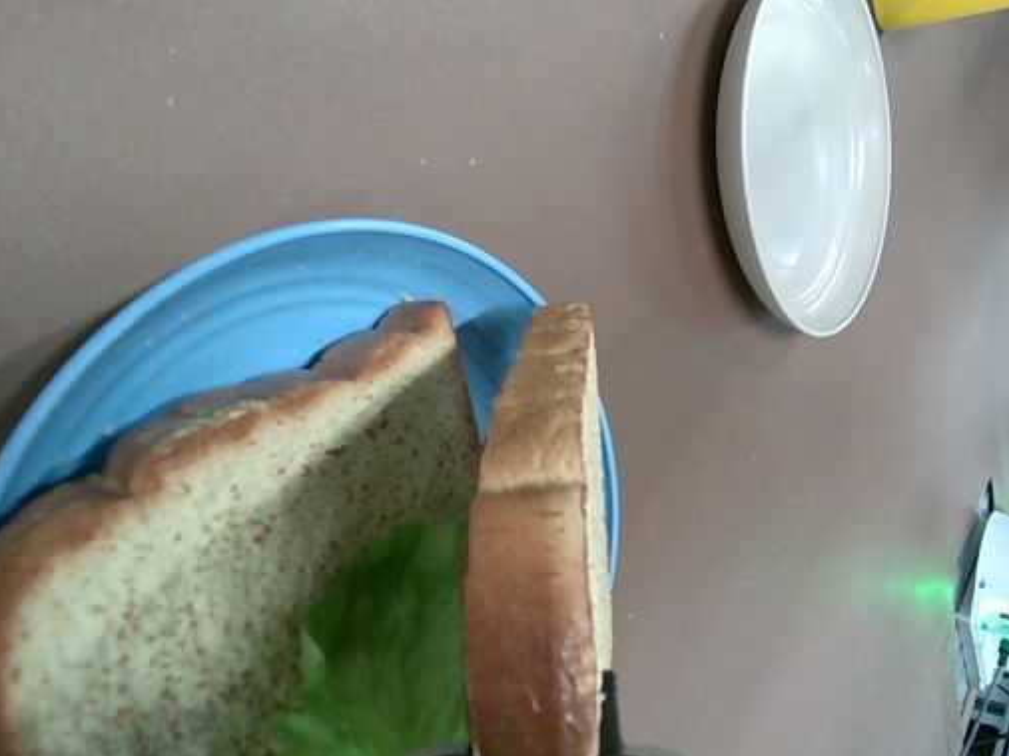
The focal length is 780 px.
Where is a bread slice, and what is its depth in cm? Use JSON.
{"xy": [132, 611], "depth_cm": 15.4}
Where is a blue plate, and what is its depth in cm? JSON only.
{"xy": [262, 304], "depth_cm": 19.8}
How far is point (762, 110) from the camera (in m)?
0.41
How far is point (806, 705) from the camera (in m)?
0.54
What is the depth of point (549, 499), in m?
0.12
